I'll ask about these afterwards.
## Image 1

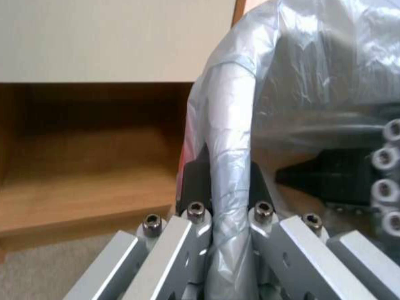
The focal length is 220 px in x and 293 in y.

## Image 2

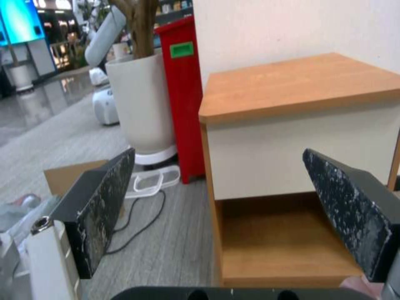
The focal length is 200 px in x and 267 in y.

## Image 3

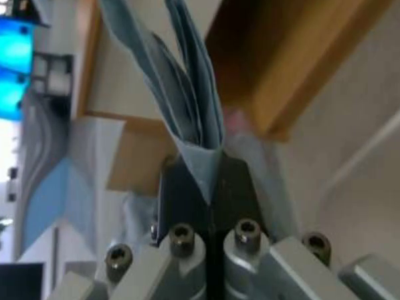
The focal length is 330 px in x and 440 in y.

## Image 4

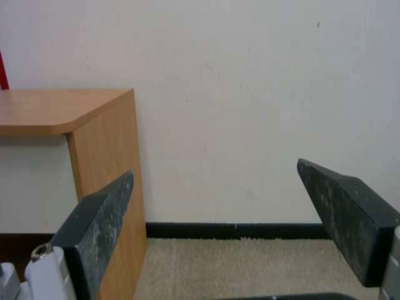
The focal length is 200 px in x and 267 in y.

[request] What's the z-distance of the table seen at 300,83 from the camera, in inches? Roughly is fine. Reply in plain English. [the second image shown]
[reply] The table seen at 300,83 lies at roughly 17 in from the camera.
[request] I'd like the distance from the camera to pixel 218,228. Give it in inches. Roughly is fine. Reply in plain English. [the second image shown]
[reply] Looking through the camera, pixel 218,228 is about 20 in away.
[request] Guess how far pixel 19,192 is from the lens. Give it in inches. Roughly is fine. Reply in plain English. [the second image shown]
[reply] In camera coordinates, pixel 19,192 has a depth of 51 in.
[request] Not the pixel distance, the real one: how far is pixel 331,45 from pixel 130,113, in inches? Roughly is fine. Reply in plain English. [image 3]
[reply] The distance of pixel 331,45 from pixel 130,113 is about 13 in.
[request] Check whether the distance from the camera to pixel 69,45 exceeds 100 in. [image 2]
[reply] yes
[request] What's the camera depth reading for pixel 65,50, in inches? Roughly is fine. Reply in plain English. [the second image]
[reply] Pixel 65,50 appears at a camera distance of 221 in.
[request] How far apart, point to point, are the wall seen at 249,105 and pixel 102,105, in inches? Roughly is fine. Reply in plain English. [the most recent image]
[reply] Measured point to point, the wall seen at 249,105 and pixel 102,105 are 17 in apart.
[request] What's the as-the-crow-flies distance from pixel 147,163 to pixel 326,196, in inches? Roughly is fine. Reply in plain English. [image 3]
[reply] A straight line from pixel 147,163 to pixel 326,196 would be 30 in long.
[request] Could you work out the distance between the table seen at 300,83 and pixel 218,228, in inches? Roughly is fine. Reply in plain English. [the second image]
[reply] distance from the table seen at 300,83 to pixel 218,228 is roughly 13 in
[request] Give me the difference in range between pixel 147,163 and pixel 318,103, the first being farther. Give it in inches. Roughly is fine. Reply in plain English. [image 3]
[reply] The depth of pixel 147,163 minus the depth of pixel 318,103 comes out to 24 in.
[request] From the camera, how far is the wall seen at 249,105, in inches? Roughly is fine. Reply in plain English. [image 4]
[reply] The distance between the lens and the wall seen at 249,105 is 26 in.
